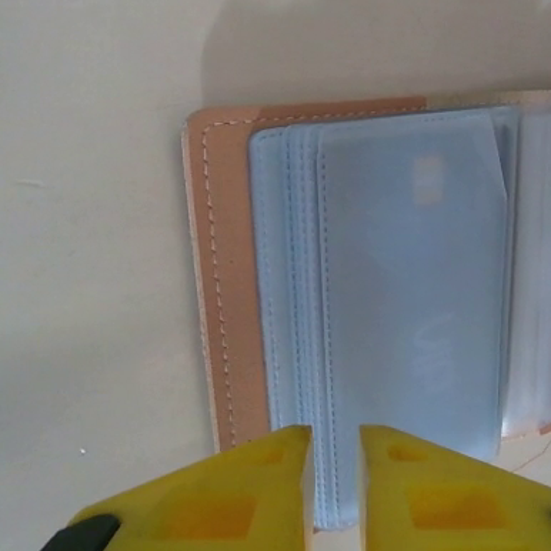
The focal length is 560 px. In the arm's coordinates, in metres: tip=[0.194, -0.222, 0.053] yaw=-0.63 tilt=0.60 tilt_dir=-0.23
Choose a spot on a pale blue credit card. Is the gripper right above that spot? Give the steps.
Pale blue credit card: pixel (418, 289)
Spot straight below the gripper: (254, 380)
Error right in the picture ~ 0.038 m
Error up in the picture ~ 0.016 m
Picture right, in the arm's axes = (cos(yaw), sin(yaw)) = (cos(-0.63), sin(-0.63)) = (0.808, -0.589)
Picture up, in the arm's axes = (-sin(yaw), cos(yaw)) = (0.589, 0.808)
Move = error right * picture right + error up * picture up = 0.038 * (0.808, -0.589) + 0.016 * (0.589, 0.808) = (0.040, -0.009) m
Goal = tip + move = (0.194, -0.222) + (0.040, -0.009) = (0.234, -0.231) m
Distance to move = sqrt(0.040**2 + (-0.009)**2) = 0.041 m
Lined up (within 0.02 m)? 0.041 >= 0.02, so no
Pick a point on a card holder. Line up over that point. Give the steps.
Card holder: pixel (224, 277)
Spot straight below the gripper: (254, 380)
Error right in the picture ~ -0.005 m
Error up in the picture ~ 0.024 m
Picture right, in the arm's axes = (cos(yaw), sin(yaw)) = (cos(-0.63), sin(-0.63)) = (0.808, -0.589)
Picture up, in the arm's axes = (-sin(yaw), cos(yaw)) = (0.589, 0.808)
Move = error right * picture right + error up * picture up = -0.005 * (0.808, -0.589) + 0.024 * (0.589, 0.808) = (0.010, 0.022) m
Goal = tip + move = (0.194, -0.222) + (0.010, 0.022) = (0.204, -0.200) m
Distance to move = sqrt(0.010**2 + 0.022**2) = 0.024 m
Lined up already (within 0.02 m)? 0.024 >= 0.02, so no
